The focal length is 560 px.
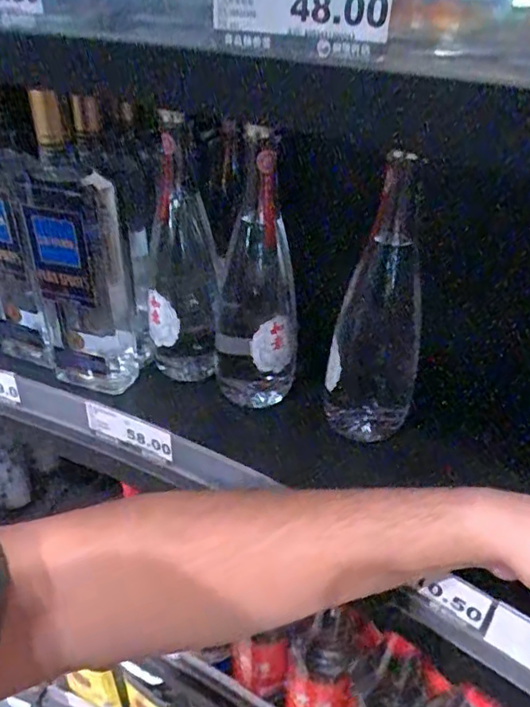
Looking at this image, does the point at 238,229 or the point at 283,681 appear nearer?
the point at 238,229

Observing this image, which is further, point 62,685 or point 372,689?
point 62,685

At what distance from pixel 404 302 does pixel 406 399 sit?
0.298ft

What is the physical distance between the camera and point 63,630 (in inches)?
11.27

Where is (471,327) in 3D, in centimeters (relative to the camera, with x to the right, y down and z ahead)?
(17.2, -2.2, 46.2)

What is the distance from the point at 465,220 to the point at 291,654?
0.439 m

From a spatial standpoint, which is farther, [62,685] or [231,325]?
[62,685]

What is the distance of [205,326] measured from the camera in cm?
54.2

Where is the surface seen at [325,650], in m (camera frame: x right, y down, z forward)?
(0.057, 0.281, 0.528)

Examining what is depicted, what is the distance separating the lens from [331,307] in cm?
47.8

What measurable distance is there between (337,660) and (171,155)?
48.5cm

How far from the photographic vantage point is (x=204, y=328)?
0.544m

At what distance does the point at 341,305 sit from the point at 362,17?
0.256m

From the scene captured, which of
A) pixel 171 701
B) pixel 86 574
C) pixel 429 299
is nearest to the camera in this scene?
pixel 86 574

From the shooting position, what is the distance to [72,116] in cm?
40.2

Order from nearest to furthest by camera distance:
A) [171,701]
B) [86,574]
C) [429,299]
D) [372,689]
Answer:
[86,574] < [429,299] < [372,689] < [171,701]

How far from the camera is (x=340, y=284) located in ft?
1.519

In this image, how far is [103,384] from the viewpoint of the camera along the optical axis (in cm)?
56.2

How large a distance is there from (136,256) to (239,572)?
37.1 centimetres

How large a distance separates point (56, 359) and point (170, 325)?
128 millimetres

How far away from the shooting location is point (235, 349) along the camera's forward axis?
0.554 metres

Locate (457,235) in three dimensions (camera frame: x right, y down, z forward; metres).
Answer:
(0.147, -0.090, 0.426)

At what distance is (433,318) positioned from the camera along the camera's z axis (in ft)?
1.521
